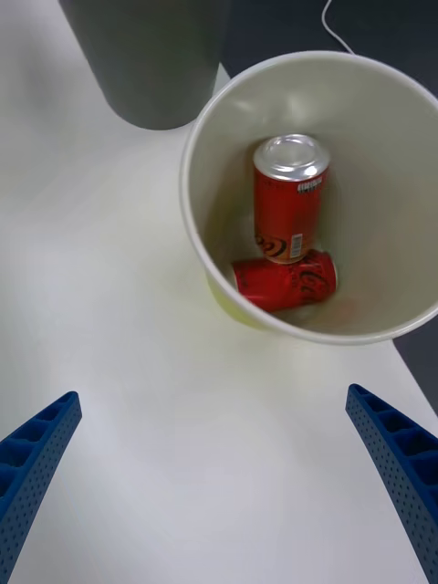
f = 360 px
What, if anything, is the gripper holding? Nothing
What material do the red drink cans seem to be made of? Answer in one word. Metal
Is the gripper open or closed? Open
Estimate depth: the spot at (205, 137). 0.254 m
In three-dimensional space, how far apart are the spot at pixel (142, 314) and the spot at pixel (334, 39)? 0.532 m
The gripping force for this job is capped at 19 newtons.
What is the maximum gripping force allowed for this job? 19 newtons
